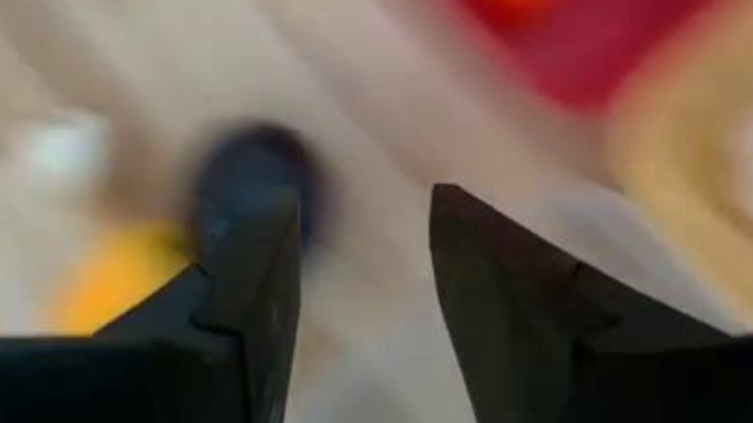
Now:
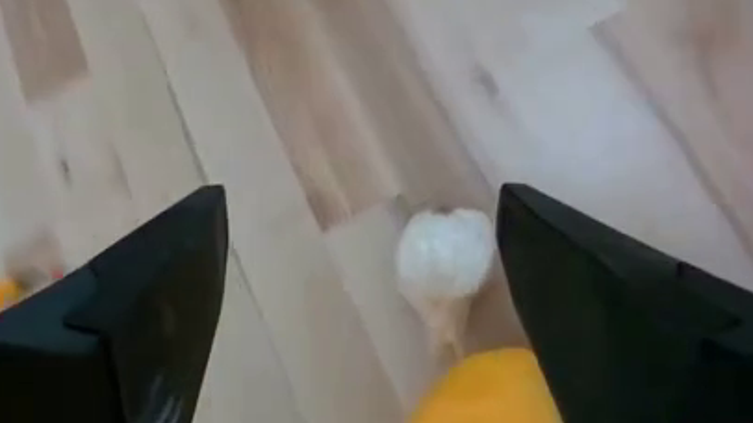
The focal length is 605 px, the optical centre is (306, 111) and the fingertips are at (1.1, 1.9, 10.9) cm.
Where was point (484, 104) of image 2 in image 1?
[95, 7]
